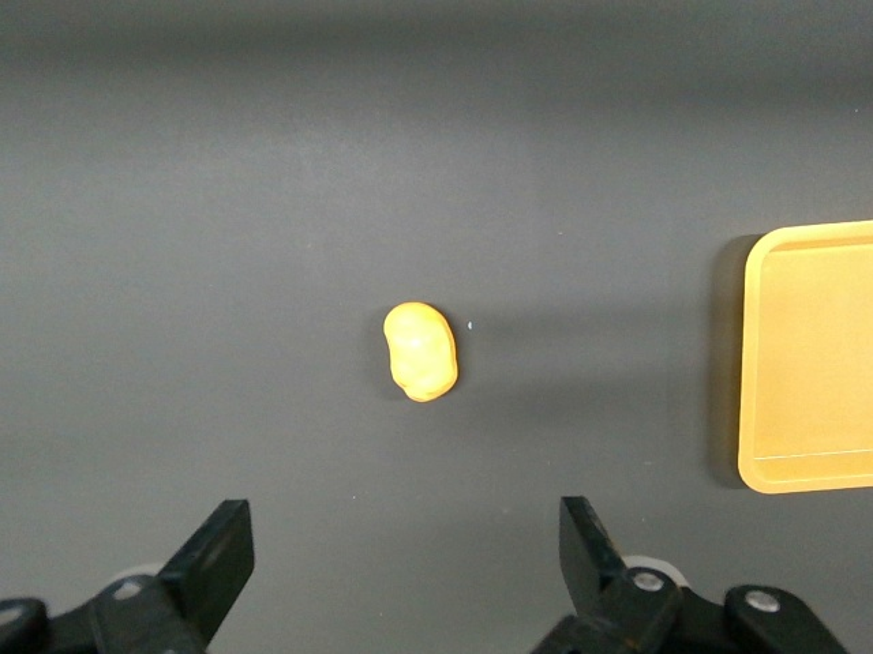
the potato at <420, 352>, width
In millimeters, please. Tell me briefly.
To fit around the potato at <420, 352>, the fingers should spread 64 millimeters.
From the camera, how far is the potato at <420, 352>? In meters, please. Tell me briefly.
The potato at <420, 352> lies at roughly 0.472 meters from the camera.
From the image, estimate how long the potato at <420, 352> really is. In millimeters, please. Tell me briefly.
The object referred to as the potato at <420, 352> is roughly 93 millimeters long.
